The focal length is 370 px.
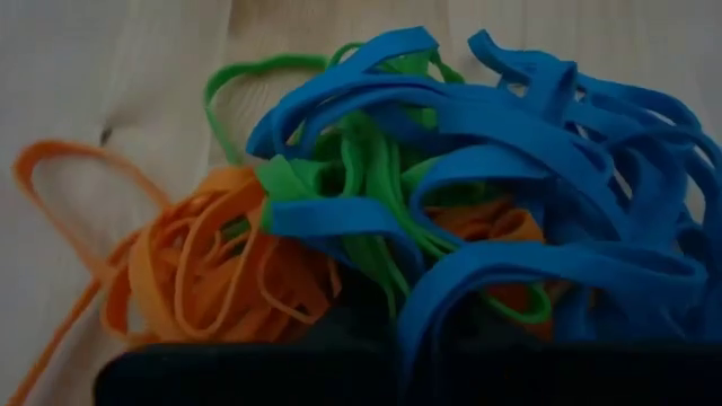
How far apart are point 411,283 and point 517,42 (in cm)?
8.7

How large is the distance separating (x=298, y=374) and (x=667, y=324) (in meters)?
0.090

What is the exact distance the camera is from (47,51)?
122 millimetres

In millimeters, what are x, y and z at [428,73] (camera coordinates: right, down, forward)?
(20, -41, 111)

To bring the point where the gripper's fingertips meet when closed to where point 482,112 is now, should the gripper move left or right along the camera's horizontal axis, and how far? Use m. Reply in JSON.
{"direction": "right", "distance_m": 0.018}

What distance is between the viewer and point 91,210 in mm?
105

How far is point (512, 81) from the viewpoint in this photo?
11.0 cm

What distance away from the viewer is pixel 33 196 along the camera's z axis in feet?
0.345

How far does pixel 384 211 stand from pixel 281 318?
0.120ft

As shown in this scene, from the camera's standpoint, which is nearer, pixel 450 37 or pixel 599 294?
pixel 599 294

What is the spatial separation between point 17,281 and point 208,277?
0.059 m

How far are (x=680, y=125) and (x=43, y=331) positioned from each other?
186 millimetres

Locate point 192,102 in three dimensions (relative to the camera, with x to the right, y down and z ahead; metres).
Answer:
(-0.054, -0.033, 0.114)

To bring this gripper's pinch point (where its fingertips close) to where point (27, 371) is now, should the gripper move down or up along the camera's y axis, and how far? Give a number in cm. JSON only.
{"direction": "down", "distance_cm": 2.3}

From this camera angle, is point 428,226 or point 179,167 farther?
point 179,167

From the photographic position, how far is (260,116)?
0.366 feet

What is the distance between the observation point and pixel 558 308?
0.088 m

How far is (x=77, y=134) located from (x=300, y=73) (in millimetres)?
72

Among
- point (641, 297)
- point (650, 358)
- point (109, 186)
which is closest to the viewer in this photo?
point (650, 358)

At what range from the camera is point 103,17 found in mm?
126

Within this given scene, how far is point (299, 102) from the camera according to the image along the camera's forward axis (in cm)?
8.9

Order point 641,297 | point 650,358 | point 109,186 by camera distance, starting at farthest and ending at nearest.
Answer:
1. point 109,186
2. point 641,297
3. point 650,358

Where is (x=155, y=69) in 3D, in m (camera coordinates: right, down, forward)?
(-0.068, -0.045, 0.118)

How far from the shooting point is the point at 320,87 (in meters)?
0.089

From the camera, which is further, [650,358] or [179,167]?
[179,167]

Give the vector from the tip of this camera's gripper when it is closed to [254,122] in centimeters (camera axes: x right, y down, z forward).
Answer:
(-4.3, -4.5, 0.1)

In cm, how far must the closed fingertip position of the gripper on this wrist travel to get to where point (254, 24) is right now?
9.4
